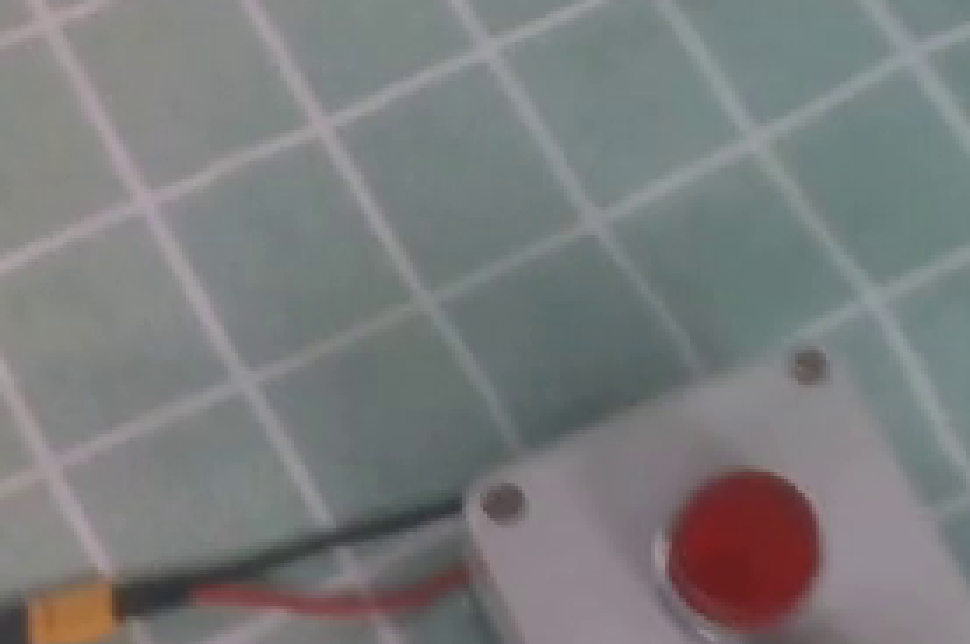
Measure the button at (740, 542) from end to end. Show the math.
True size ≈ 2.6 cm
Edges: (740, 474), (740, 631)
Size in the image = 631 - 474 = 157 px
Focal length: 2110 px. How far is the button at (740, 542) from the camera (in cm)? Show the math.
Depth = focal length · true size / size in the image = 2110 · 2.6 / 157 = 34.9 cm
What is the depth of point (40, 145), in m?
0.445
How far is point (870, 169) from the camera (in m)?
0.464
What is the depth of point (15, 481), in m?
0.415
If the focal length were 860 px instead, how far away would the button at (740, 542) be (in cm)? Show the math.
Depth = focal length · true size / size in the image = 860 · 2.6 / 157 = 14.2 cm
